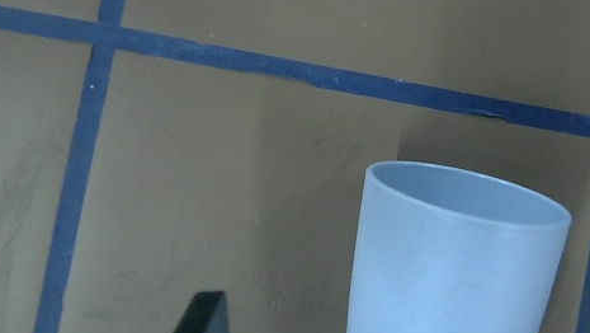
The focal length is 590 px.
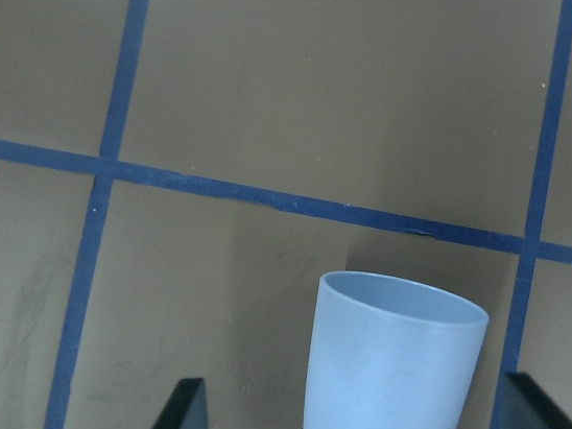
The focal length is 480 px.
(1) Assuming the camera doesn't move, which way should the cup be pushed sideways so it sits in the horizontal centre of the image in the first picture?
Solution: left
